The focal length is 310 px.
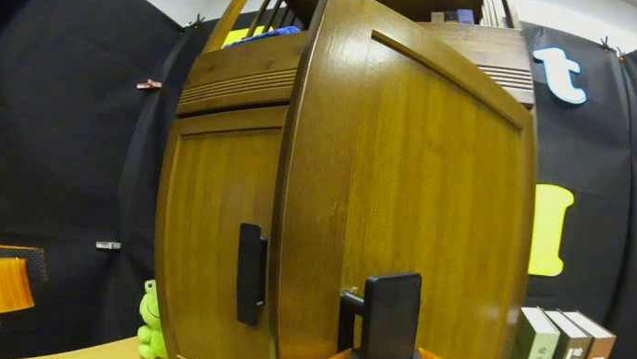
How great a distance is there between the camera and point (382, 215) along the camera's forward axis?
6.04 inches

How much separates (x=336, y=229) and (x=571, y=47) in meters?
1.286

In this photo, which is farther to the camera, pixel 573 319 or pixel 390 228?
pixel 573 319

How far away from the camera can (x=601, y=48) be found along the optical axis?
2.272 ft

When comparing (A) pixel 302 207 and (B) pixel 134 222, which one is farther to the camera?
(B) pixel 134 222

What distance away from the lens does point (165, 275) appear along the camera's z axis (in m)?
0.455

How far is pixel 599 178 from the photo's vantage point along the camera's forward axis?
0.641 m

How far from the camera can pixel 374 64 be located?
156mm

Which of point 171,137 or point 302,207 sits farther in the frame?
point 171,137

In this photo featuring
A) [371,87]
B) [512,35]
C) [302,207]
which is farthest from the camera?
[512,35]

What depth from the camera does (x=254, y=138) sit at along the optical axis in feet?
1.407

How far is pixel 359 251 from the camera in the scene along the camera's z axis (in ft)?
0.463

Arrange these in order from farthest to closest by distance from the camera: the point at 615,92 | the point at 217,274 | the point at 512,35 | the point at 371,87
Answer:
the point at 615,92 → the point at 217,274 → the point at 512,35 → the point at 371,87

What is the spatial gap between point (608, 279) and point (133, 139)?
1.820 m

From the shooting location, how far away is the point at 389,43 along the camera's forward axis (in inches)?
6.45

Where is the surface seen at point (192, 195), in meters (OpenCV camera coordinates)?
(-0.205, 0.024, 0.456)

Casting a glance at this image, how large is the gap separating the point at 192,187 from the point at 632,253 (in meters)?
1.201

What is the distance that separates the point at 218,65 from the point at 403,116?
0.453 meters

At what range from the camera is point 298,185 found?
0.124 meters

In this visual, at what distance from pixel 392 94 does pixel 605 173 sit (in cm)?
98.0

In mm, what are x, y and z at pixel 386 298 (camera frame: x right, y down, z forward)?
(24, 51, 102)

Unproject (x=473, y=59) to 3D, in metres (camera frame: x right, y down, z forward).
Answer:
(0.189, -0.186, 0.325)

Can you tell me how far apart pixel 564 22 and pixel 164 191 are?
1573mm
